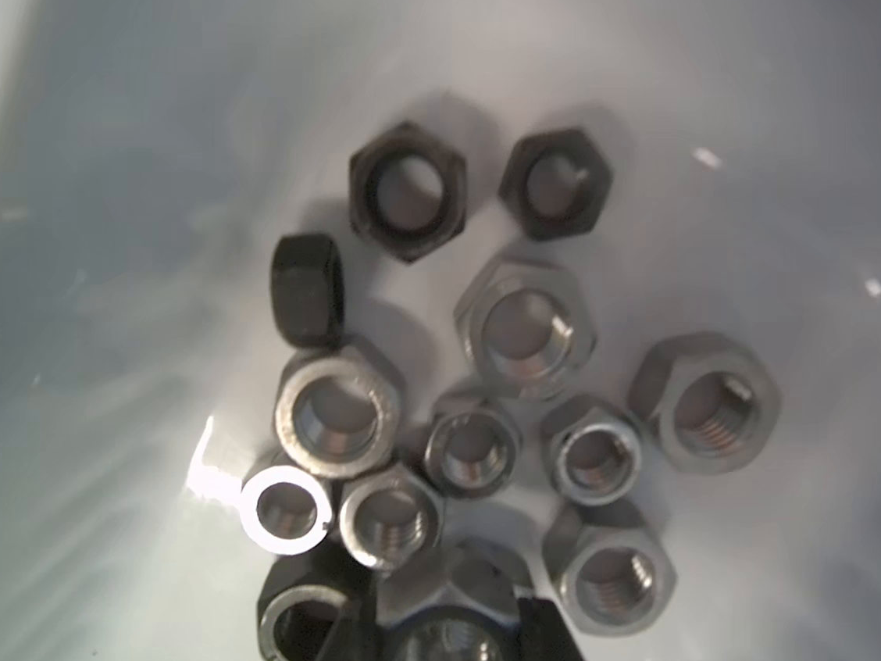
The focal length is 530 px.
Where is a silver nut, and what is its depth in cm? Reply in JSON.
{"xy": [705, 396], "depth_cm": 11.0}
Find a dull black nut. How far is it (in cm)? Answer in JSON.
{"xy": [304, 262], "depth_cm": 9.1}
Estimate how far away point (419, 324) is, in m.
0.108
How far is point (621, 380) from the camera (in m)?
0.111
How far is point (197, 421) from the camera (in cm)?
11.0
